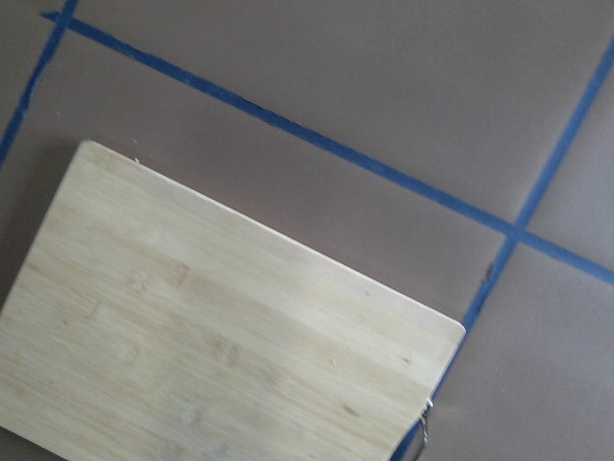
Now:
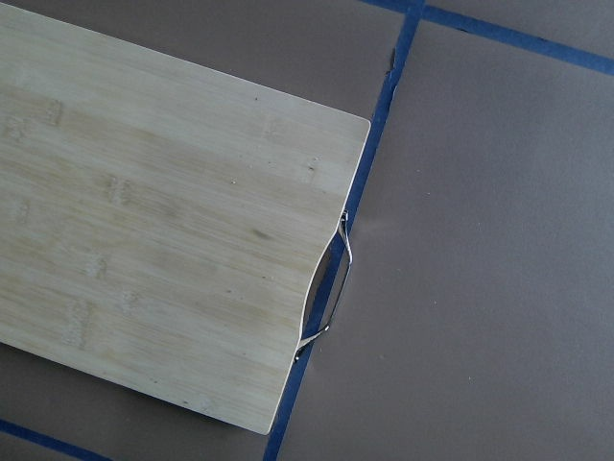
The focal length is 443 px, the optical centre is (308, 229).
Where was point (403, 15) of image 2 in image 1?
[504, 236]
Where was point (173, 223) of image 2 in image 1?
[271, 388]
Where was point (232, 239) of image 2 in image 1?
[323, 411]
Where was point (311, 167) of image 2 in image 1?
[406, 359]
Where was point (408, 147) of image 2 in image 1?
[490, 349]
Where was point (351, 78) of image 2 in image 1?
[450, 281]
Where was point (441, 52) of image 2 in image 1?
[533, 273]
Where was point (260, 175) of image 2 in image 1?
[358, 358]
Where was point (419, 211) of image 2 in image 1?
[491, 406]
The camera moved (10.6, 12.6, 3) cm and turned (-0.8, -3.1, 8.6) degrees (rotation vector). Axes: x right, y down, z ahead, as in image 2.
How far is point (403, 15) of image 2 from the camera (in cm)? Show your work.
Match in image 1: (504, 236)
Lens distortion: small
Without the rotation = (504, 236) rotated by (0.8, 3.1, -8.6) degrees = (532, 198)
Disparity in y = 198 - 15 = 183 px
Pixels from centre = 198 - 229 = -31 px
Depth = (focal length × move down - pixels from centre × move ahead) / disparity = (443 × 12.6 - (-31) × 3) / 183 = (5581.8 - (-93)) / 183 = 5674.8 / 183 = 31.0 cm
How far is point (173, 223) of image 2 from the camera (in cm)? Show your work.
Match in image 1: (271, 388)
Lens distortion: small
Without the rotation = (271, 388) rotated by (0.8, 3.1, -8.6) degrees = (319, 383)
Disparity in y = 383 - 223 = 160 px
Pixels from centre = 383 - 229 = 154 px
Depth = (focal length × move down - pixels from centre × move ahead) / disparity = (443 × 12.6 - 154 × 3) / 160 = (5581.8 - 462) / 160 = 5119.8 / 160 = 32.0 cm
